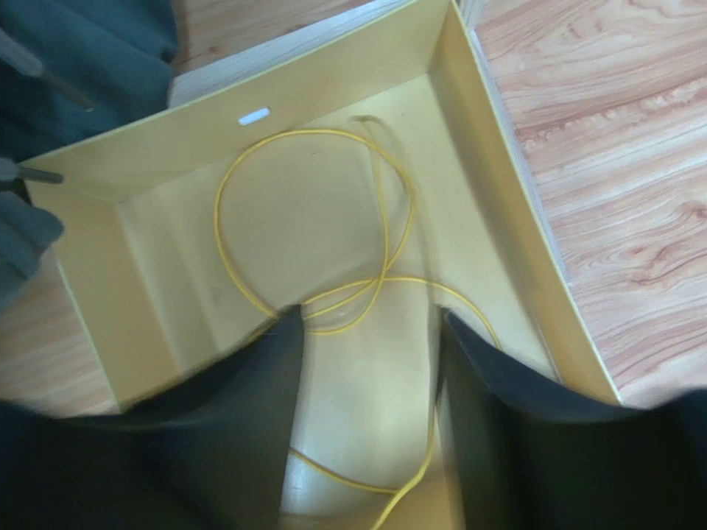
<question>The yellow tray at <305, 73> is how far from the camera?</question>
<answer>19.6 cm or so.</answer>
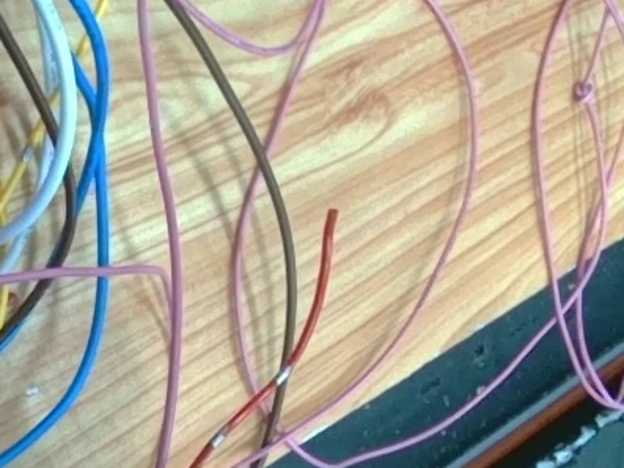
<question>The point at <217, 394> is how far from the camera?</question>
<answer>19.9 cm or so.</answer>
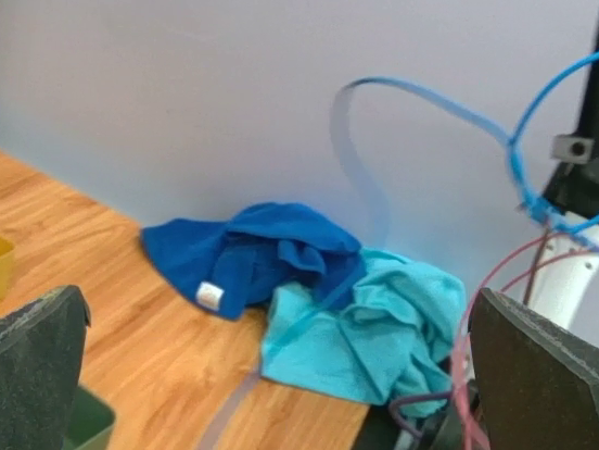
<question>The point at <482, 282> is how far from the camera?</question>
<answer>83.0 cm or so.</answer>
